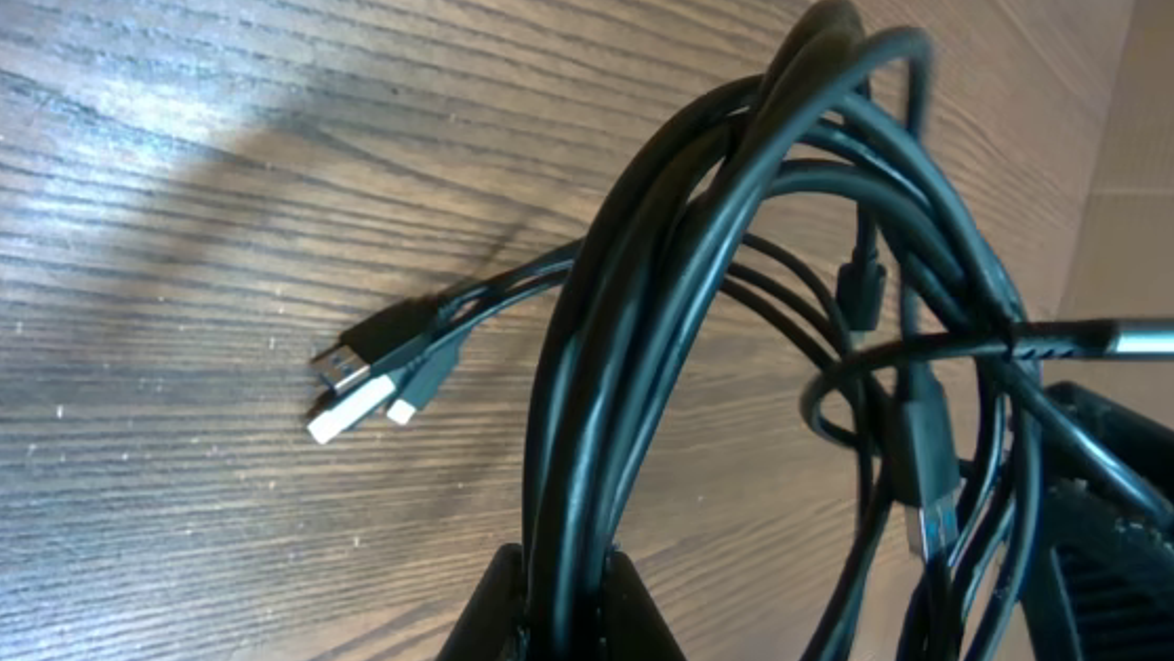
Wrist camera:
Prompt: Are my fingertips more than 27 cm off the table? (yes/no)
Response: No.

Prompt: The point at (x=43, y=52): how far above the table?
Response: 0.0 cm.

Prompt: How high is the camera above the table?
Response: 20.5 cm.

